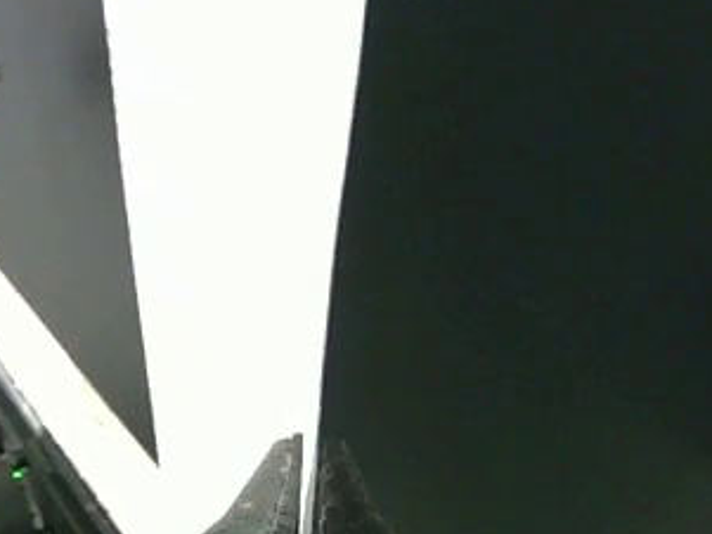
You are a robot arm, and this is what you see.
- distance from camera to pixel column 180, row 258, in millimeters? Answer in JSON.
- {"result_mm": 303}
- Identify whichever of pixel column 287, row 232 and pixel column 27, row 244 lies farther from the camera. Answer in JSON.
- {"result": "pixel column 27, row 244"}
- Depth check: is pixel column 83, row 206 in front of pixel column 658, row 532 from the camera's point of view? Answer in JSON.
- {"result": false}
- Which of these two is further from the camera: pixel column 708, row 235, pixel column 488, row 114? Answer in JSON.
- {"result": "pixel column 488, row 114"}
